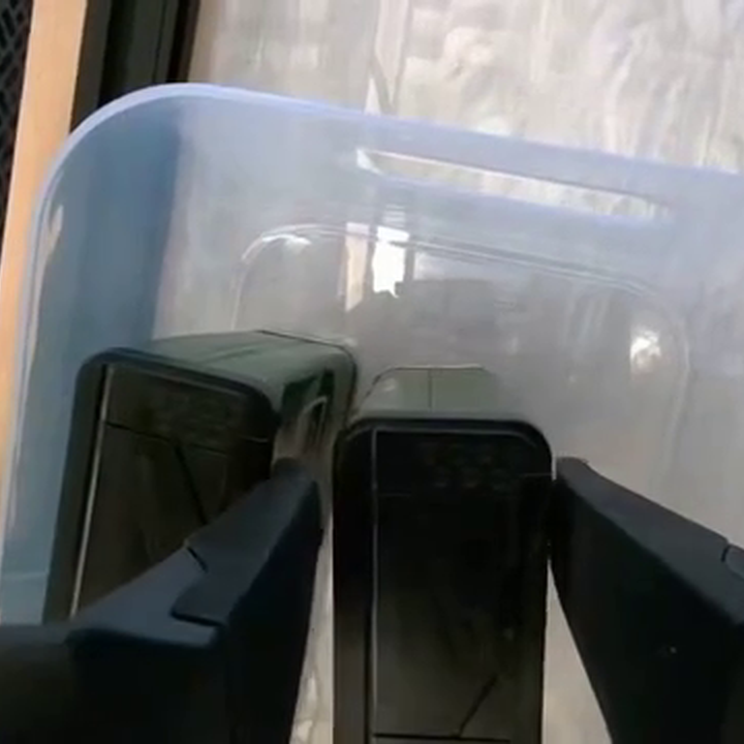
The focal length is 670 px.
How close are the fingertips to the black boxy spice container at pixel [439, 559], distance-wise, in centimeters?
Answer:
~1.6 cm
